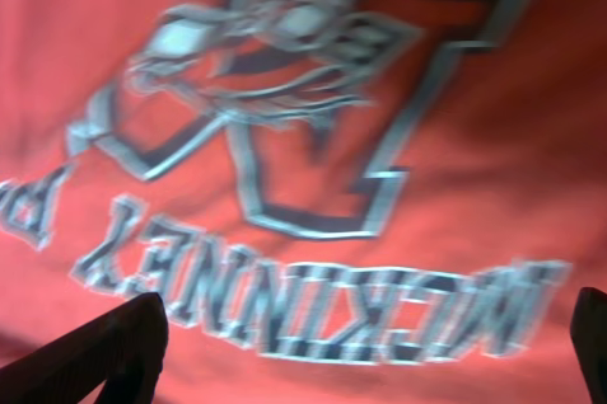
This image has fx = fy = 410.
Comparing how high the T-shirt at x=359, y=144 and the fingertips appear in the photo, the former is higher.
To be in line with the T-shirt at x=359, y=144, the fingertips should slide 0.1 in to the left.
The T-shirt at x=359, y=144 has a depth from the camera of 6.0 in.
